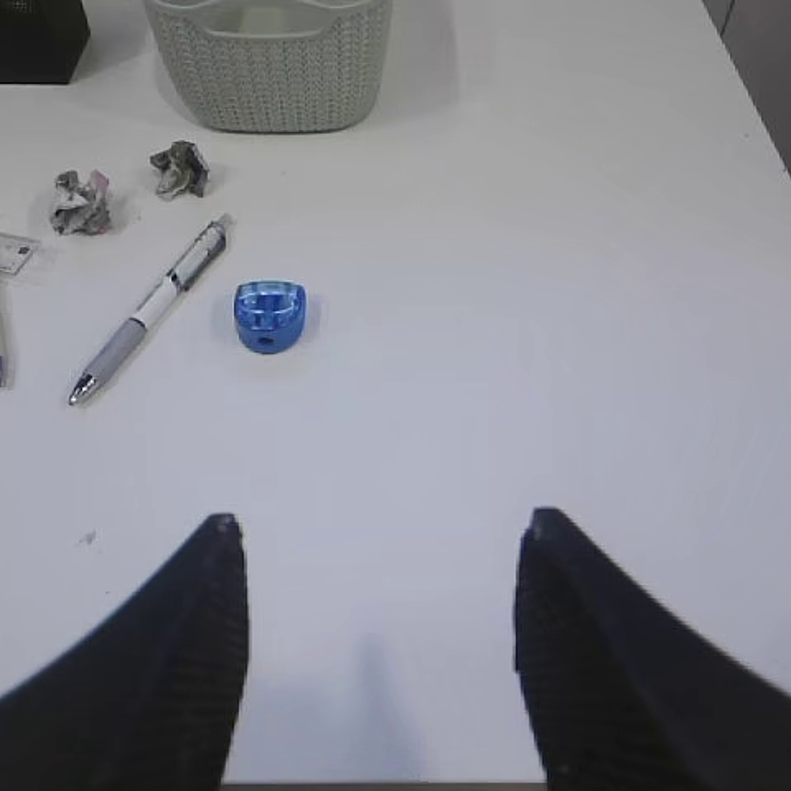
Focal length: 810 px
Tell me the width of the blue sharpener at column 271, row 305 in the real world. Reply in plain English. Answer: I'd estimate 35 mm.
